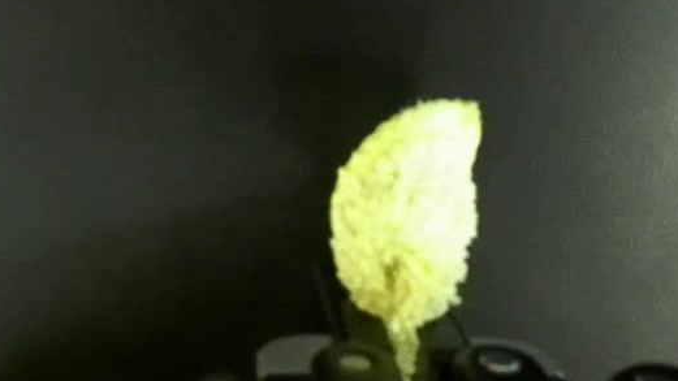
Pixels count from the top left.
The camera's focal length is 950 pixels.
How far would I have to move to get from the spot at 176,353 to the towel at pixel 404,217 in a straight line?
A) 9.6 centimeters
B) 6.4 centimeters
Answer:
B)
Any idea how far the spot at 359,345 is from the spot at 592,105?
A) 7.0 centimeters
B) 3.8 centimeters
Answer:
A)
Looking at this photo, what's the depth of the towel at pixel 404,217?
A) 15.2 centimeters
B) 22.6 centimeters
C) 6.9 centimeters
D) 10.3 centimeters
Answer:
A)
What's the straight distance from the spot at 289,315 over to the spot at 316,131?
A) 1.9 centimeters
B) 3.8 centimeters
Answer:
B)
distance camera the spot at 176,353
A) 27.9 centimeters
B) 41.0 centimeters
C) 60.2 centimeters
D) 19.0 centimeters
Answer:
D)
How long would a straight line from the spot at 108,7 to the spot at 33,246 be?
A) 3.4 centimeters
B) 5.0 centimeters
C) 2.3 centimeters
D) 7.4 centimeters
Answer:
B)
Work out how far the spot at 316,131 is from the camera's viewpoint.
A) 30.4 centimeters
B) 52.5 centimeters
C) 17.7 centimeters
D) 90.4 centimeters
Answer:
C)
